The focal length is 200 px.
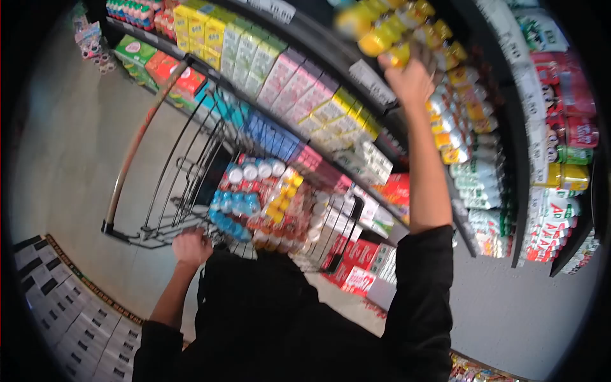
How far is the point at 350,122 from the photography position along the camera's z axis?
44.4 cm

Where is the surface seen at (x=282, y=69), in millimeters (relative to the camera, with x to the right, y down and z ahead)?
(-55, -276, 368)

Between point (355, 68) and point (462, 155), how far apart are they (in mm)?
323

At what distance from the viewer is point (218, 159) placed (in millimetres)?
589

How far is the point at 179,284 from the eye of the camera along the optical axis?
33.3cm

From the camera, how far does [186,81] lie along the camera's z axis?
594mm

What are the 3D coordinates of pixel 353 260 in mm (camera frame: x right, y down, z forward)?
(297, 433, 1203)

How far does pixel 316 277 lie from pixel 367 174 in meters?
1.006

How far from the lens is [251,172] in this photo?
67.8 centimetres

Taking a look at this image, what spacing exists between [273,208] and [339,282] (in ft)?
2.567

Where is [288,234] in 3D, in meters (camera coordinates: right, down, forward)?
(-0.073, 0.154, 0.745)

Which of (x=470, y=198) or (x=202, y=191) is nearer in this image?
(x=470, y=198)

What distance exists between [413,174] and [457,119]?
8.51 inches

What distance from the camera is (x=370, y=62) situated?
0.308 metres

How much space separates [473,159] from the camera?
352mm

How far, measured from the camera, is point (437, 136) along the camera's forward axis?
0.367m

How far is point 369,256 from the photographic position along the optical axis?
1.126 meters

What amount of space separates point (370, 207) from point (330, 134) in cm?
57.8

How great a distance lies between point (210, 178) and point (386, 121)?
0.545 meters
